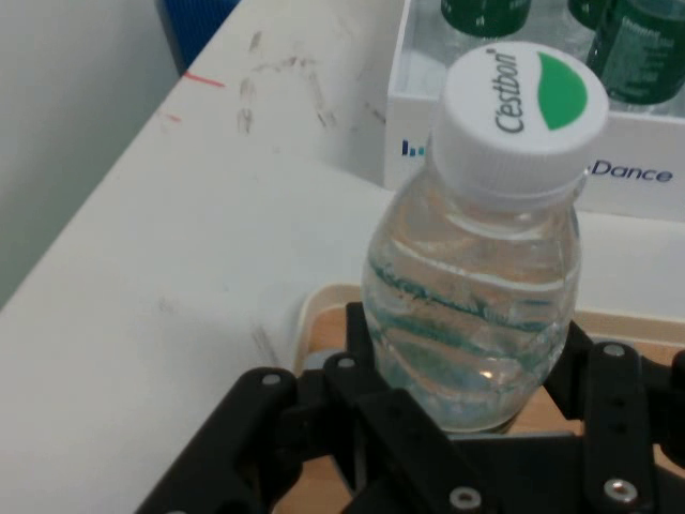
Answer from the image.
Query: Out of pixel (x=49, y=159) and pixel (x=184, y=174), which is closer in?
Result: pixel (x=184, y=174)
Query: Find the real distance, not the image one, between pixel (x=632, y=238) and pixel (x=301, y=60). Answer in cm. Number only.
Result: 25.9
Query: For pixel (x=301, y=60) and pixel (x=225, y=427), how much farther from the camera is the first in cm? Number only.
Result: 35.5
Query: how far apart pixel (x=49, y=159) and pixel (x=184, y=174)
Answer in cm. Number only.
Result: 22.7
